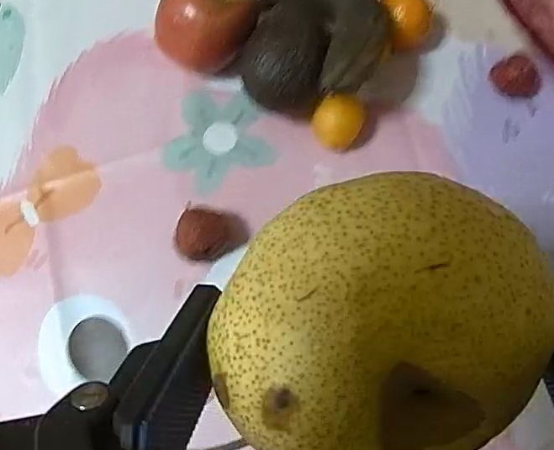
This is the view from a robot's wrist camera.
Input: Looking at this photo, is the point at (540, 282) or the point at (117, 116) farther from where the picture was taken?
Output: point at (117, 116)
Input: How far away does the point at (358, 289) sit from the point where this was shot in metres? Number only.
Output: 0.081
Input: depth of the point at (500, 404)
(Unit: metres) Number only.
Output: 0.085
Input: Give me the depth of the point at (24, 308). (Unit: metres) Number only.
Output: 0.303
